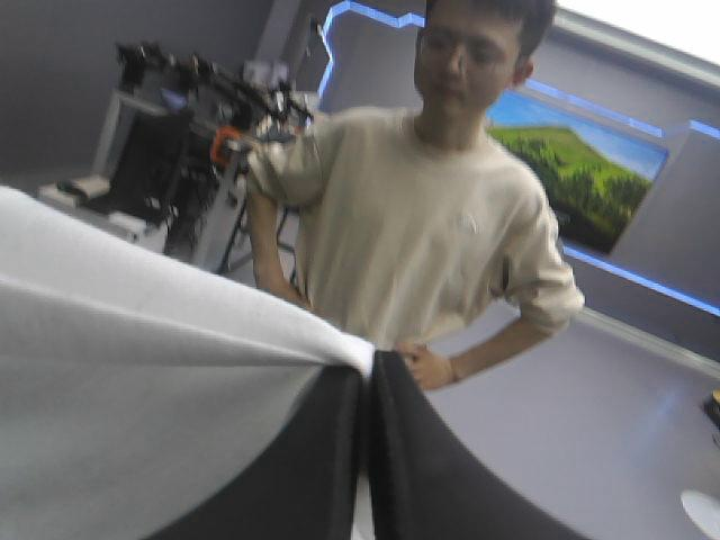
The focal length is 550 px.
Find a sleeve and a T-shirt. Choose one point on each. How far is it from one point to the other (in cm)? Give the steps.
Sleeve: at (538, 280), depth: about 99.4 cm
T-shirt: at (419, 233), depth: about 95.9 cm
Difference in the image plane: about 23.2 cm
Depth difference = 99.4 - 95.9 = 3.5 cm
Straight-line distance = sqrt(difference in the image plane^2 + depth difference^2) = sqrt(23.2^2 + 3.5^2) = 23.5 cm
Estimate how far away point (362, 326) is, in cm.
100.8
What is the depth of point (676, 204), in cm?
459.6
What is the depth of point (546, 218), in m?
0.968
